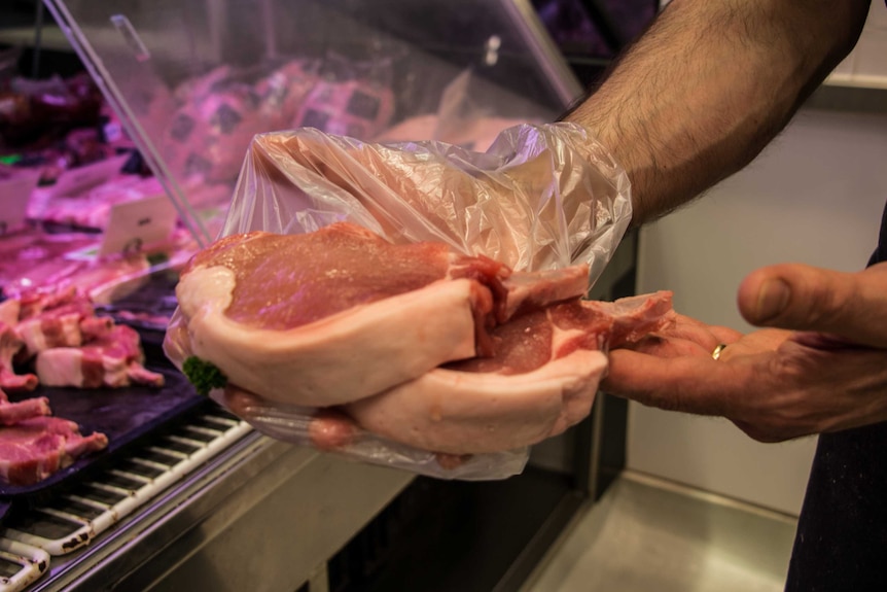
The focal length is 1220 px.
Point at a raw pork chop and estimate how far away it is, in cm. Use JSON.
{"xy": [347, 312], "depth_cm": 58.8}
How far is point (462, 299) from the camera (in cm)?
58.5
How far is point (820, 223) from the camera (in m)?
1.192
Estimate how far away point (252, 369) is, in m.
0.588
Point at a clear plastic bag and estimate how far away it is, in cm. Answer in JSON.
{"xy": [445, 206], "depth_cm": 71.0}
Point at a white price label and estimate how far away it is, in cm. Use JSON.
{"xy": [138, 225], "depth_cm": 106.5}
